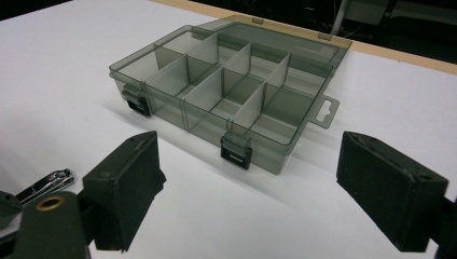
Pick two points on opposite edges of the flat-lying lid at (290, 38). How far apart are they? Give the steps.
Actual span ≈ 20.8 cm
Edge pixels: (223, 18), (344, 54)
Span in pixels = √((344 - 223)² + (54 - 18)²) = 126 px
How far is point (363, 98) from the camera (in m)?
0.272
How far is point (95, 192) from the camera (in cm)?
6.2
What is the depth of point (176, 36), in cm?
30.1
